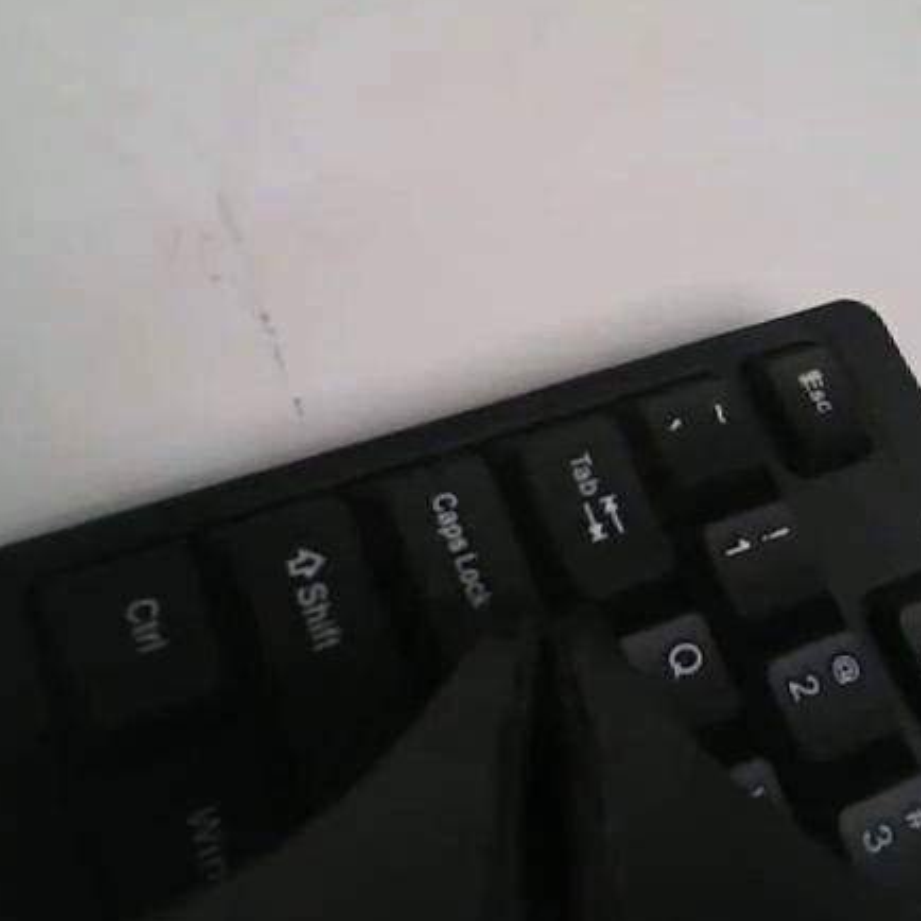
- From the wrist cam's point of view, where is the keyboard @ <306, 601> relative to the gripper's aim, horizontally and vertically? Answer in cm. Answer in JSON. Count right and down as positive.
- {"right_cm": -2.7, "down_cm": -1.4}
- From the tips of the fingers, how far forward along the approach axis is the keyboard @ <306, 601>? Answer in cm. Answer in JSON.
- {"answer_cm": 0.9}
